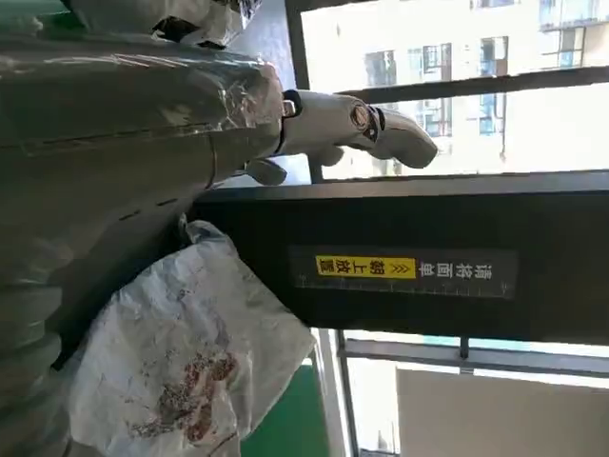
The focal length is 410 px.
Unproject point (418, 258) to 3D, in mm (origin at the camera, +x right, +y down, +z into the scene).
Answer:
(102, 27, 360)

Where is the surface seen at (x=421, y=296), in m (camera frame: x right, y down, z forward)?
(0.109, 0.064, 0.375)

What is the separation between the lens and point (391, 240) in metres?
0.362

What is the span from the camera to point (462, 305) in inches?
14.31

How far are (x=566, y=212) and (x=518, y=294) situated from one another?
83mm

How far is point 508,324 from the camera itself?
0.355 m

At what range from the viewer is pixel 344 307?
41.0cm

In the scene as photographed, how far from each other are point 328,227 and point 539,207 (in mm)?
177

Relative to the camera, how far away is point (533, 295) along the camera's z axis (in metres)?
0.336

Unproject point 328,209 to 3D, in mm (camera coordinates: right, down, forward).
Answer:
(23, -17, 371)

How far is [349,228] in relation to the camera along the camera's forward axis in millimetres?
372

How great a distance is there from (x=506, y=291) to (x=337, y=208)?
16.5 cm

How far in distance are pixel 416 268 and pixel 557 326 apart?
0.430 ft

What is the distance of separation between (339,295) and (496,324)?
5.86 inches

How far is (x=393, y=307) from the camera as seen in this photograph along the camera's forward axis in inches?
15.35

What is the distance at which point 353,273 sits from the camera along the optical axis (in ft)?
1.279

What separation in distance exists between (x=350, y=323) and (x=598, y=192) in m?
0.247

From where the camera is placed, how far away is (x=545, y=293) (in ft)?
1.086
